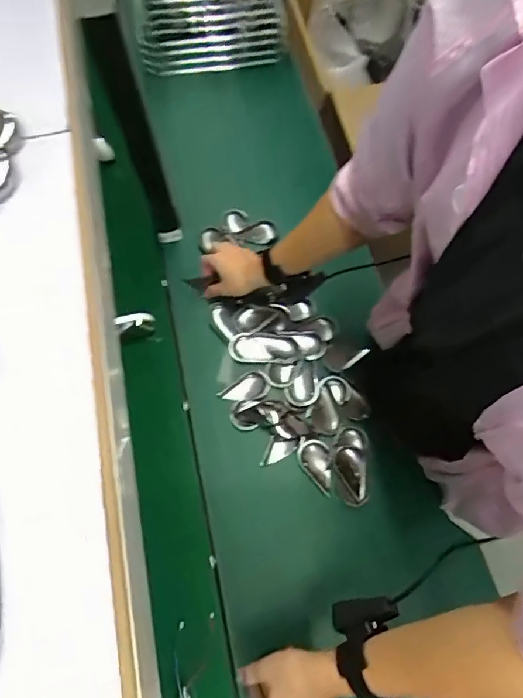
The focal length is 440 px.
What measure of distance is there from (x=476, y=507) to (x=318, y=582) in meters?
0.375

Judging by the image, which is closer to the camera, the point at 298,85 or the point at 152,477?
the point at 152,477

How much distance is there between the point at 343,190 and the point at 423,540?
2.009ft

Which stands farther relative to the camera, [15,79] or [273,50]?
[273,50]

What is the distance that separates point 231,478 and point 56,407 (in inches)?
18.71

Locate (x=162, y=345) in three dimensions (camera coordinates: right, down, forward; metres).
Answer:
(-0.191, -0.006, 0.843)

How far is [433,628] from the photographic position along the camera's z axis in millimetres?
416

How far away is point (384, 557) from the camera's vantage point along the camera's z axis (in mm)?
778

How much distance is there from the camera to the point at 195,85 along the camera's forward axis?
1.116 metres

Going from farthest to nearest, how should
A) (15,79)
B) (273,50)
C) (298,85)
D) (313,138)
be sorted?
(313,138), (298,85), (273,50), (15,79)

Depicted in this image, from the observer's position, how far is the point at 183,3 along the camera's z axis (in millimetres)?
1149

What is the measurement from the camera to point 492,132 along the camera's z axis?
0.816ft

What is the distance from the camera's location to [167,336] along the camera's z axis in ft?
2.823

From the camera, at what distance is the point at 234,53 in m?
1.103

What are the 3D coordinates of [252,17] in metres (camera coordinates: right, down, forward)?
(-0.023, -0.828, 1.095)

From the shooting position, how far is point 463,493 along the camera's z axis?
0.538 meters

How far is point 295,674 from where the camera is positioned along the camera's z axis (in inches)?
19.13

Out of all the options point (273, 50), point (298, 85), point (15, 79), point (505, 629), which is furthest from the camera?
point (298, 85)

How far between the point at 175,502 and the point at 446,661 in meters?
0.541

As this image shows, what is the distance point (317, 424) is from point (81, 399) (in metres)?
0.388

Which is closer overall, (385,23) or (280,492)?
(280,492)

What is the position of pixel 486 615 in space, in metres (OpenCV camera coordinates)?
(0.199, 0.235, 0.387)

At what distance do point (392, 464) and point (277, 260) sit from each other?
0.369m
